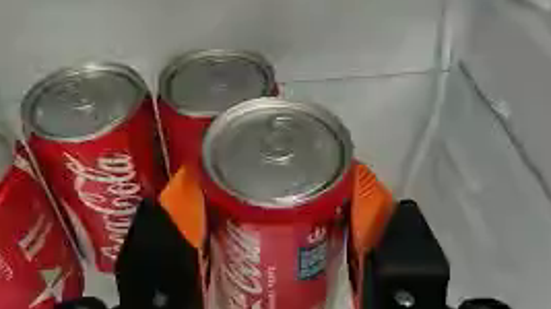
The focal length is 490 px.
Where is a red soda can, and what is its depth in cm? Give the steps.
Pixel: (275, 155)
Opposite edges: (211, 222), (347, 222)
Size in the image = 347 - 211 = 136 px
Real size: about 3.9 cm
Depth = focal length * real size / size in the image = 490 * 3.9 / 136 = 14.1 cm
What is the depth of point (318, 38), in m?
0.393
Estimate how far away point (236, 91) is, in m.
0.222
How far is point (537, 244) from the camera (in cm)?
31.0
